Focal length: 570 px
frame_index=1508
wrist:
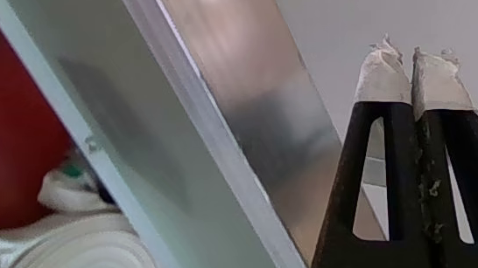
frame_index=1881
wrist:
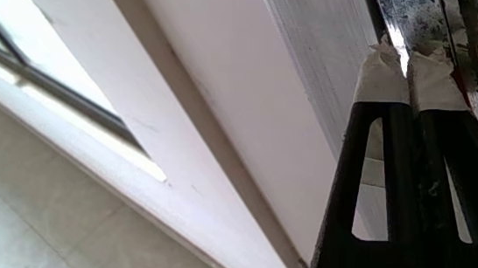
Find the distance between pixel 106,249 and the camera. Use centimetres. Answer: 227.9
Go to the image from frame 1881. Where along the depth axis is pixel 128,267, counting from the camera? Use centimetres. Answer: 216.0
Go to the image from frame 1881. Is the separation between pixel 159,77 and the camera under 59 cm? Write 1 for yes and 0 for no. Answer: 0
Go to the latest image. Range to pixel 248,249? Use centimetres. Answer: 140.0
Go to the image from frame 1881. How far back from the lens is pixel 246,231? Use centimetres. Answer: 127.3
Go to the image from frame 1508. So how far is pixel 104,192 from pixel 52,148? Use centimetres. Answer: 10.4
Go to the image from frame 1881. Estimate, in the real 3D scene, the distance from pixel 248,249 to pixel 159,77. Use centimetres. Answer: 62.7
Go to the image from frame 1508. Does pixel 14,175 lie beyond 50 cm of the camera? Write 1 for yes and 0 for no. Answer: 1
